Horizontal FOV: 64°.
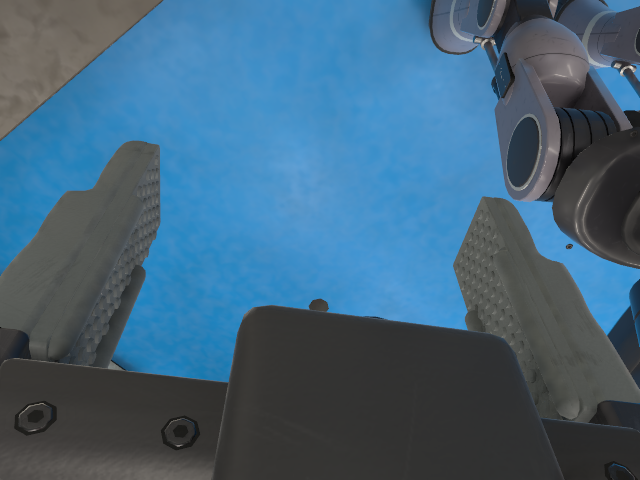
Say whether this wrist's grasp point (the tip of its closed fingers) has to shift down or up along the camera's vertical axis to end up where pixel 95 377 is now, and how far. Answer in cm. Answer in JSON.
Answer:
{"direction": "down", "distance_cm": 2.8}

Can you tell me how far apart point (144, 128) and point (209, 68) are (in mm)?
273

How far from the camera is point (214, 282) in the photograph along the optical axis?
183.6cm

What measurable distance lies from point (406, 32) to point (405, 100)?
182 millimetres

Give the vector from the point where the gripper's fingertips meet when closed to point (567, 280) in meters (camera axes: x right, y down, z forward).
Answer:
(0.061, 0.019, -0.033)

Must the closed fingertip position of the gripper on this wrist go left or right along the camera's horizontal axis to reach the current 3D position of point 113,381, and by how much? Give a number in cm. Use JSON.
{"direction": "left", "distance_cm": 2.8}

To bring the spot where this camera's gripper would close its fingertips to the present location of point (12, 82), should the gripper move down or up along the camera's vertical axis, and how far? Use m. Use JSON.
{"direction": "up", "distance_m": 0.172}

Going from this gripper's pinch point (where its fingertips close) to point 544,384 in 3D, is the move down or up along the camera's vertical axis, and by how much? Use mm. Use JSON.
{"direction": "down", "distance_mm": 40}

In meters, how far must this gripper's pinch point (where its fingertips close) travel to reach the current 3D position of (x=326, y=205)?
1.484

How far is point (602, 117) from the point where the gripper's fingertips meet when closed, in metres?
0.603

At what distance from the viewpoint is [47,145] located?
1.518 m

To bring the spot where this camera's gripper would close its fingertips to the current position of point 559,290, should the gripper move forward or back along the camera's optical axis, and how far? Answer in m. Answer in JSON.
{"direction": "back", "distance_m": 0.037}

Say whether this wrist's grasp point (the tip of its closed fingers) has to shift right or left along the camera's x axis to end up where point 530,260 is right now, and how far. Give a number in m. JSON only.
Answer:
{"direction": "right", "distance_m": 0.053}

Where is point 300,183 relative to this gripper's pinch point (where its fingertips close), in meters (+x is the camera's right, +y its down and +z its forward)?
(-0.060, -0.166, 1.432)

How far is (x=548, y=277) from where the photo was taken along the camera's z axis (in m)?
0.124

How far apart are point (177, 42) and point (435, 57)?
2.226 feet

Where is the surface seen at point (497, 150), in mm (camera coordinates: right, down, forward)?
(525, -265, 1520)

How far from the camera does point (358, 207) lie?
5.387 ft

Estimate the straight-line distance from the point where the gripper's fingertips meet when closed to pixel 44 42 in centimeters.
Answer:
54.7

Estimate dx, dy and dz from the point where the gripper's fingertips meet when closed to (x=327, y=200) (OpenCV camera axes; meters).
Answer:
(0.024, -0.116, 1.469)
